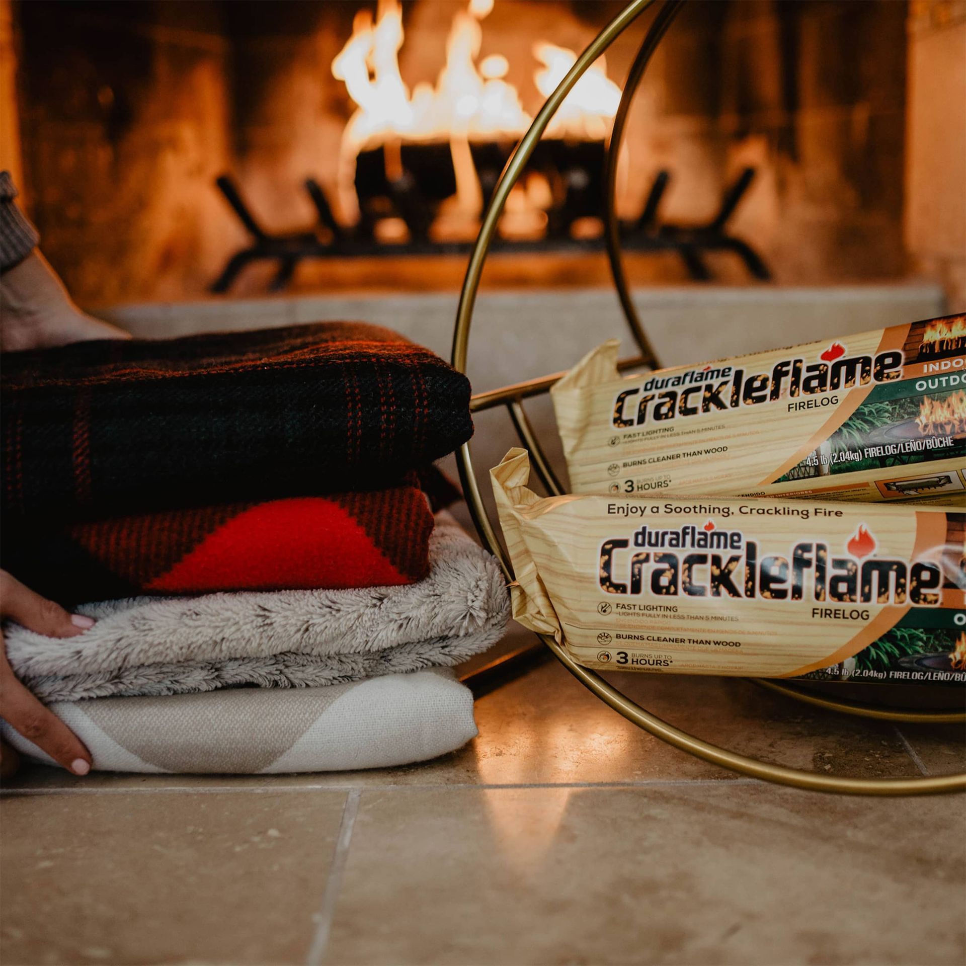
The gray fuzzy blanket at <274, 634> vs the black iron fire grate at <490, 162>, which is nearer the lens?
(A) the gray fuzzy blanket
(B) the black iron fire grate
(A)
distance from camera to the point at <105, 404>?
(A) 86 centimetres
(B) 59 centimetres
(A)
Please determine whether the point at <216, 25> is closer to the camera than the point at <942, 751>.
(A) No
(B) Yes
(A)
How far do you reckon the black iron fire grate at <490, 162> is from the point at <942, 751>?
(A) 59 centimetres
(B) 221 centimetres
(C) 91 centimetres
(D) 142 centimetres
(C)
